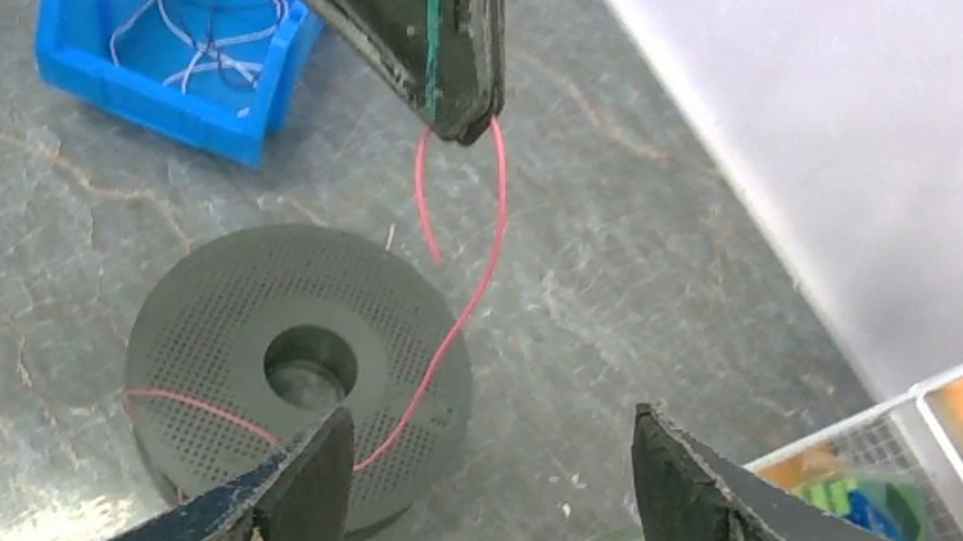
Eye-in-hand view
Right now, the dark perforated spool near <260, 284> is 13.2 inches from the gripper tips.
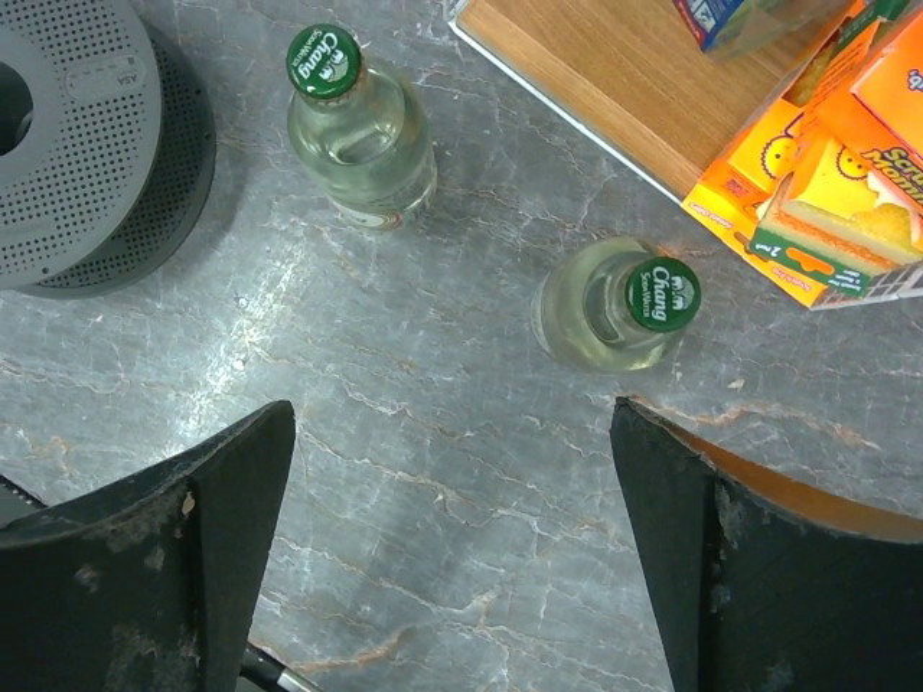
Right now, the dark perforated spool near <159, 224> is 12.0 inches from the gripper tips.
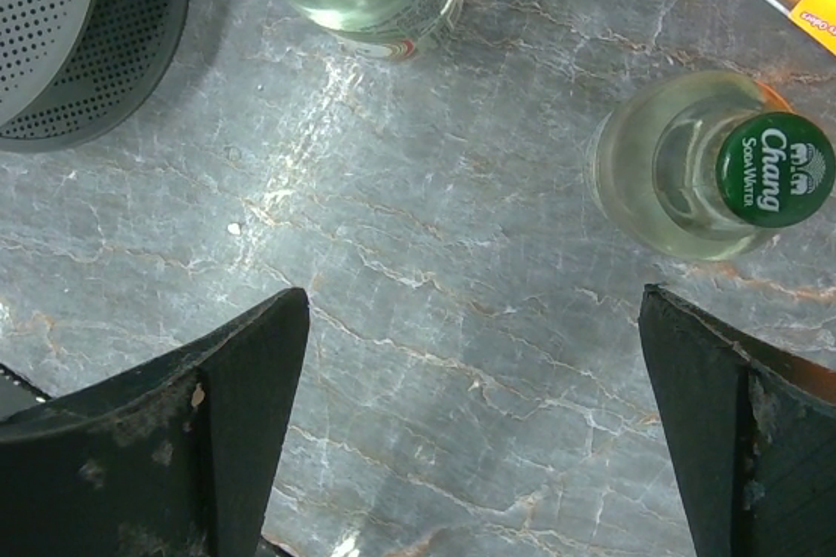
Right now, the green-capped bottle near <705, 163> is 2.7 inches from the gripper tips.
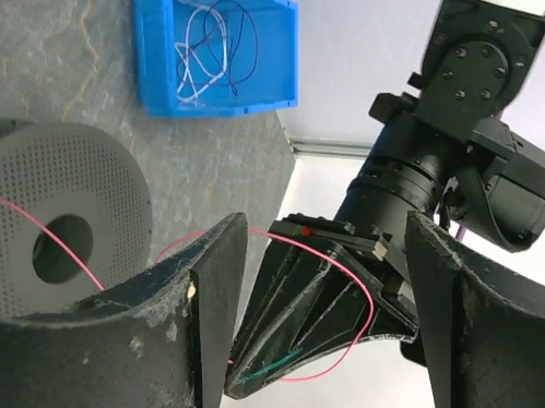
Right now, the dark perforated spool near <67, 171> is 10.6 inches from the gripper tips.
